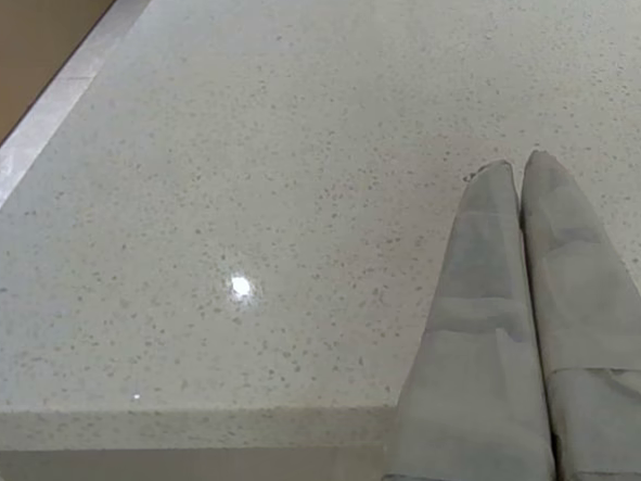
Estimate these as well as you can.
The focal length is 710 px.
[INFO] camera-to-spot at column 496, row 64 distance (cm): 55.3
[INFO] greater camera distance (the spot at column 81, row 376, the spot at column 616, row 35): spot at column 616, row 35
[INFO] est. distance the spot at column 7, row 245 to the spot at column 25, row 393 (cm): 12.1
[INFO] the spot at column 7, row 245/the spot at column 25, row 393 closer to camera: spot at column 25, row 393
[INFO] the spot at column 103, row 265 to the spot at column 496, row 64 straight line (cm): 32.6
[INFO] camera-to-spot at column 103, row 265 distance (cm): 45.3
